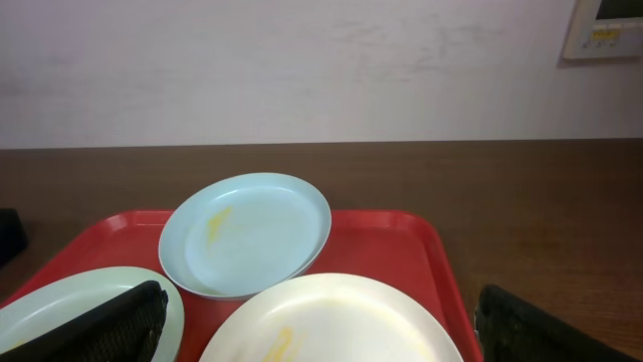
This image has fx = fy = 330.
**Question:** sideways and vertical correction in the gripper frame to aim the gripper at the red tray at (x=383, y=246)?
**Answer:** right 0.071 m / down 0.148 m

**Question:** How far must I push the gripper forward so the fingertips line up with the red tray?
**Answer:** 0.229 m

